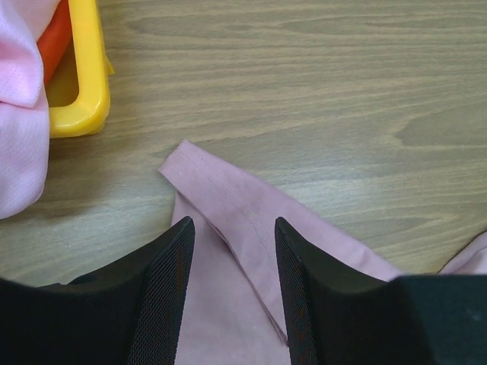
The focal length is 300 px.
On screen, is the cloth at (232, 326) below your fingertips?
Yes

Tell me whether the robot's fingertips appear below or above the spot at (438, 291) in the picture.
Above

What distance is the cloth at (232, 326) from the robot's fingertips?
Approximately 9.2 cm

